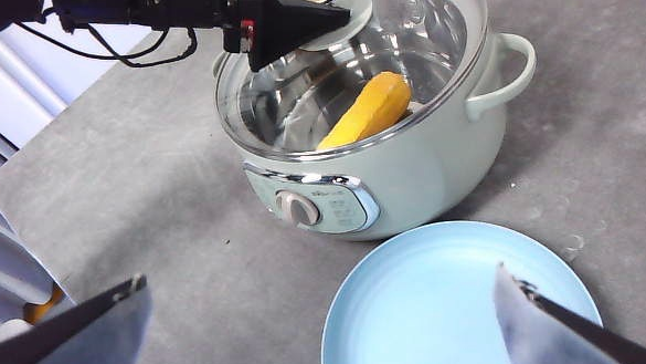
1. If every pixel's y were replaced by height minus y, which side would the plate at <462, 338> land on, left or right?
right
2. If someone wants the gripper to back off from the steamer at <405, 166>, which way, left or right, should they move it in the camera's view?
left
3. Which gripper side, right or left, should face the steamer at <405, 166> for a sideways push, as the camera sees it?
right
